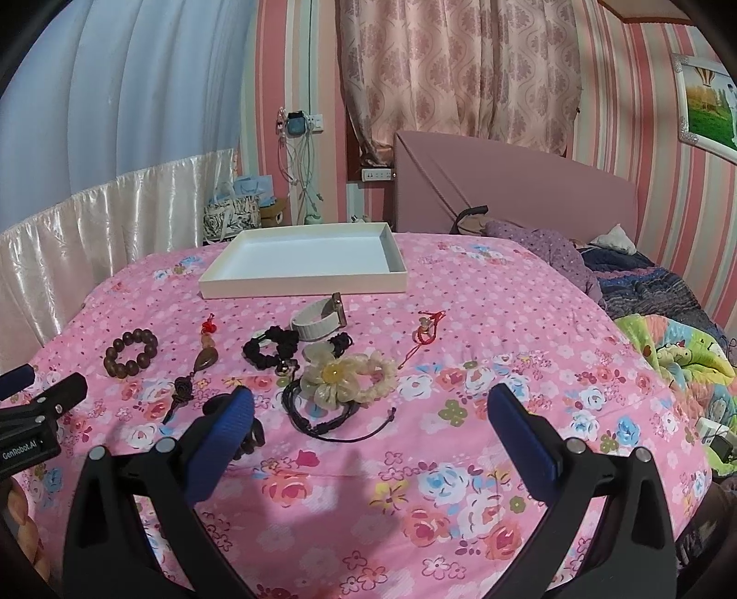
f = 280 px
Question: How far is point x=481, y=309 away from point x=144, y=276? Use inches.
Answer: 25.5

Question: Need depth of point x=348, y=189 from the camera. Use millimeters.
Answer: 1364

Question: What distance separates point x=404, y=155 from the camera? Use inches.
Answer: 47.3

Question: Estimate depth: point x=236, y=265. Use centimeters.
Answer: 51.4

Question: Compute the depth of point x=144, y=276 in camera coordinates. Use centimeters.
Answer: 46.5

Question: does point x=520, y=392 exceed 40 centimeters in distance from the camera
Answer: nope

